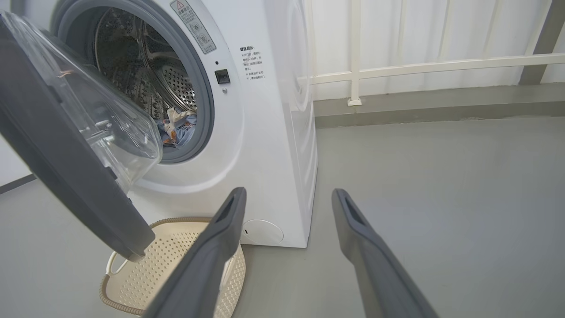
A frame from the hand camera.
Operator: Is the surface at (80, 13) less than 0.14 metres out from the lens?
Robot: no
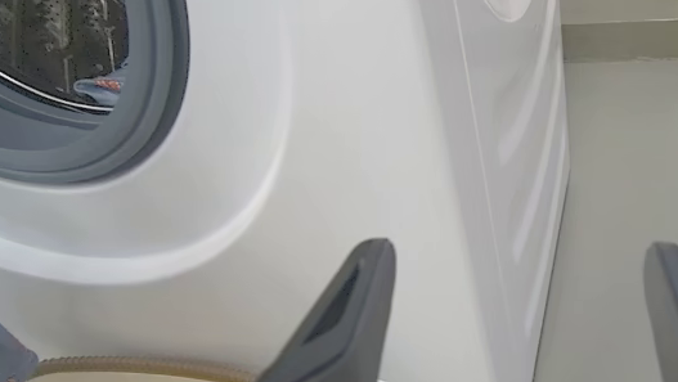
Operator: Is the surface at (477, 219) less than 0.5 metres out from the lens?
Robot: yes
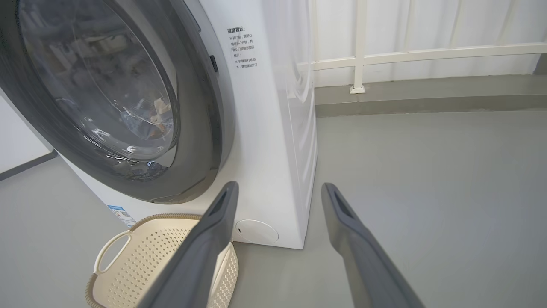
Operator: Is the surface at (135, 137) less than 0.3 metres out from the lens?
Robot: no
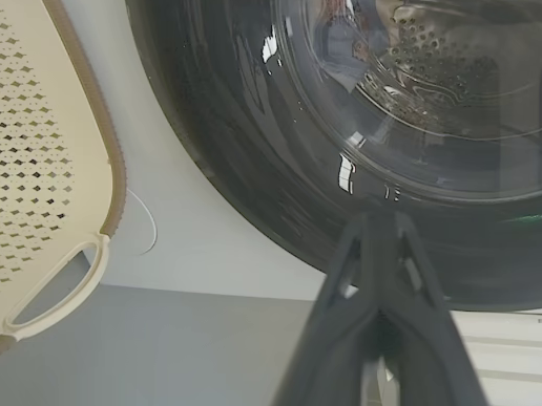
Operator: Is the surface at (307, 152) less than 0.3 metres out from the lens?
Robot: no
